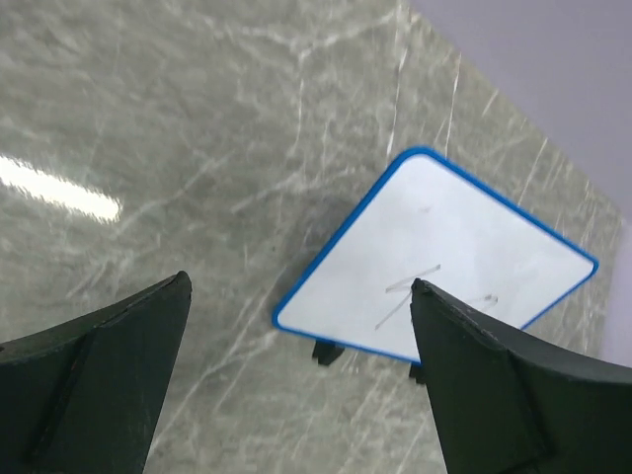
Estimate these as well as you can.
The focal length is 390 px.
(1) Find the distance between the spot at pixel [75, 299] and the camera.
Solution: That's 29.8 centimeters.
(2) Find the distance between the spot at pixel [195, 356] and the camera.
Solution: That's 34.6 centimeters.
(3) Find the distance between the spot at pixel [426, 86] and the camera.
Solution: That's 50.0 centimeters.
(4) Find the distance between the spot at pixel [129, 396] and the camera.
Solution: That's 10.1 centimeters.
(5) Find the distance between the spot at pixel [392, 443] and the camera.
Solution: That's 46.8 centimeters.
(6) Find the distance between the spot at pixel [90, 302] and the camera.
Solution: That's 30.3 centimeters.
